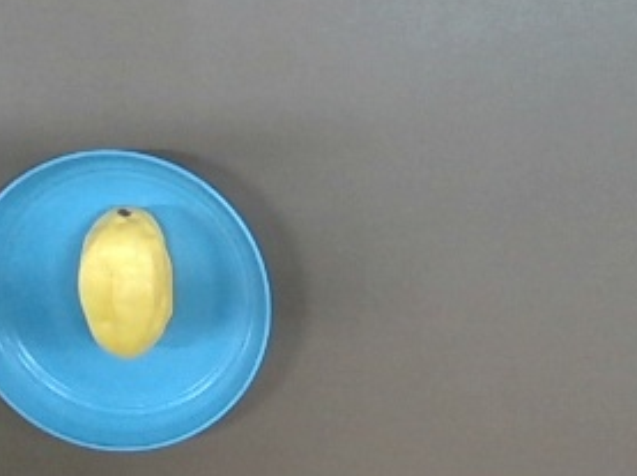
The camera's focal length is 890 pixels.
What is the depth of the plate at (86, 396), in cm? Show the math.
True size ≈ 19.5 cm
Edges: (116, 150), (116, 449)
Apparent size = 449 − 150 = 299 px
Distance from the camera = focal length × true size ÷ apparent size = 890 × 19.5 ÷ 299 = 58.0 cm
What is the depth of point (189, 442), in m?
0.598
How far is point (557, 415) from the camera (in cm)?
58.7
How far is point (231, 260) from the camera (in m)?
0.563
